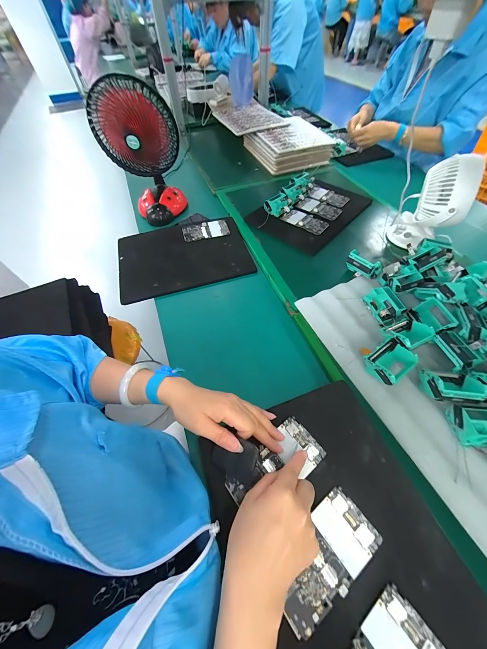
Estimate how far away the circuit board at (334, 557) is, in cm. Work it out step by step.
Opposite edges: (359, 509), (285, 619)
True size ≈ 14.9 cm
Size in pixels = √((359 − 285)² + (619 − 509)²) = 133 px
Focal length ≈ 230 px
Distance = focal length × true size ÷ size in pixels = 230 × 14.9 ÷ 133 = 25.8 cm
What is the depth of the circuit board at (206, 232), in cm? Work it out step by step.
Opposite edges: (182, 234), (228, 226)
True size ≈ 13.4 cm
Size in pixels = √((228 − 182)² + (234 − 226)²) = 47 px
Distance = focal length × true size ÷ size in pixels = 230 × 13.4 ÷ 47 = 65.6 cm
